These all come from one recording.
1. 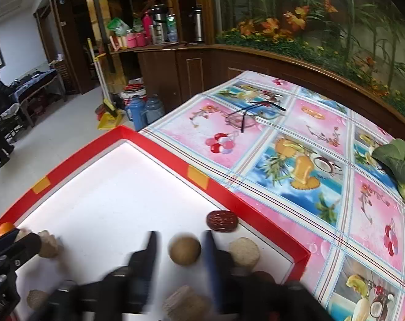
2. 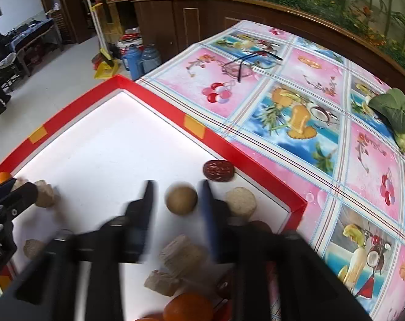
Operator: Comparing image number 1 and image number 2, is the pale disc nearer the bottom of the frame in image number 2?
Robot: no
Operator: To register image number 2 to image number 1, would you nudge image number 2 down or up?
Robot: down
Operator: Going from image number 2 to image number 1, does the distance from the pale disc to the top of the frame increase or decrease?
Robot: increase
